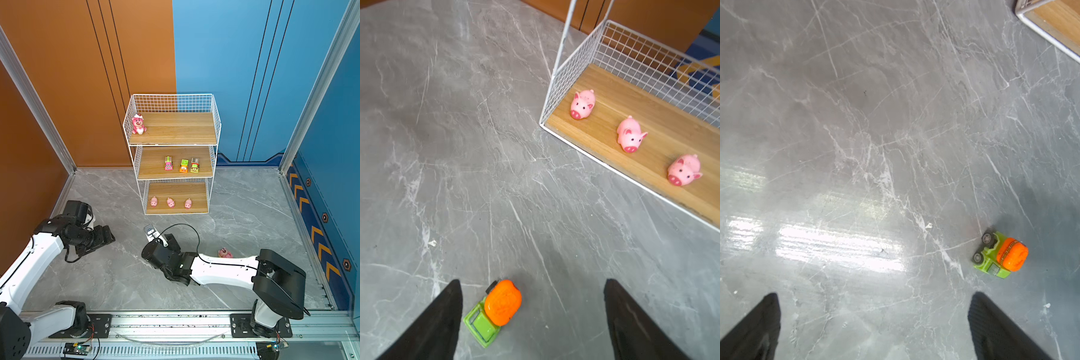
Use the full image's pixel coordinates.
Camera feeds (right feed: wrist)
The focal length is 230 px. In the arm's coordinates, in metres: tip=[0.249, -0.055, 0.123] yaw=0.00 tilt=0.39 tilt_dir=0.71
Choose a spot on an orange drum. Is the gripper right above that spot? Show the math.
Orange drum: pixel (1001, 255)
Spot straight below the gripper: (834, 210)
Offset right in the image ≈ 0.166 m
Offset up in the image ≈ -0.056 m
Image right, in the arm's axes = (cos(yaw), sin(yaw)) = (cos(0.00), sin(0.00)) = (1.000, 0.000)
Image up, in the arm's axes = (-sin(yaw), cos(yaw)) = (0.000, 1.000)
Move = offset right * image right + offset up * image up = 0.166 * (1.000, 0.000) + (-0.056) * (0.000, 1.000) = (0.166, -0.056) m
New position = tip + move = (0.249, -0.055) + (0.166, -0.056) = (0.415, -0.111) m
Distance to move = sqrt(0.166^2 + (-0.056)^2) = 0.175 m
Lined up (within 0.02 m)? 0.175 >= 0.02, so no
